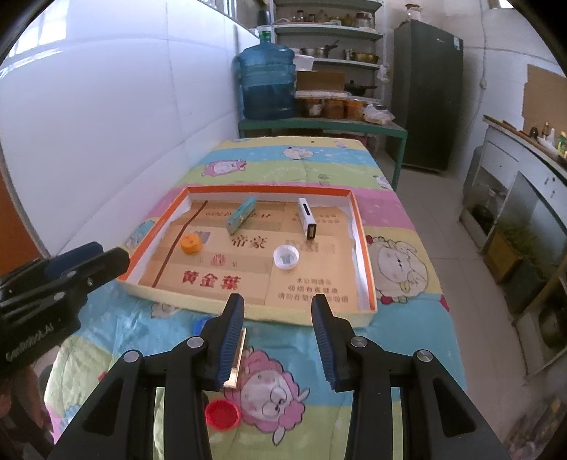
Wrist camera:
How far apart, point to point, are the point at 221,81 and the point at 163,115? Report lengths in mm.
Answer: Just about 421 millimeters.
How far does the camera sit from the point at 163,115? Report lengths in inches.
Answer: 16.4 inches, roughly.
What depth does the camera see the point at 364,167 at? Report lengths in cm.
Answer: Looks like 51.3 centimeters.
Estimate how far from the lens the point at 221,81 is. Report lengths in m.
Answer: I'd say 0.700 meters.
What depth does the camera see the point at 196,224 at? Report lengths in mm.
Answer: 332 millimeters or so.
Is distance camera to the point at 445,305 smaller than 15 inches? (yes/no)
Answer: yes
